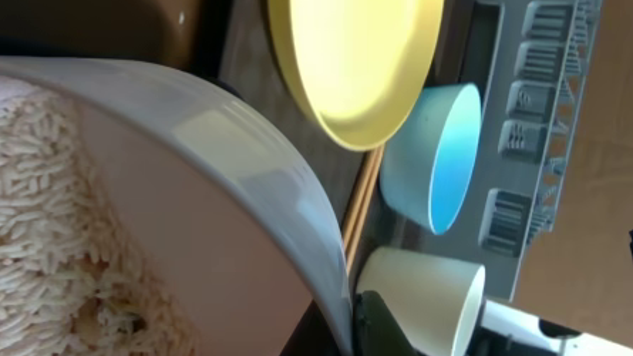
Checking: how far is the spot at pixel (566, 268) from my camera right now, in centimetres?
Roughly 96.5 centimetres.
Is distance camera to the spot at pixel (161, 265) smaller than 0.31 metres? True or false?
true
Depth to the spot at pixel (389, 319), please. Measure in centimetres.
Roughly 7.9 centimetres.
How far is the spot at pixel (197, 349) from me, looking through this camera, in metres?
0.139 metres from the camera.
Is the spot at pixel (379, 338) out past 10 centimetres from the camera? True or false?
false
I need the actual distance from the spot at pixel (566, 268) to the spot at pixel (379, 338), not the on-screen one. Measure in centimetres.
Roughly 105.0 centimetres in a straight line.
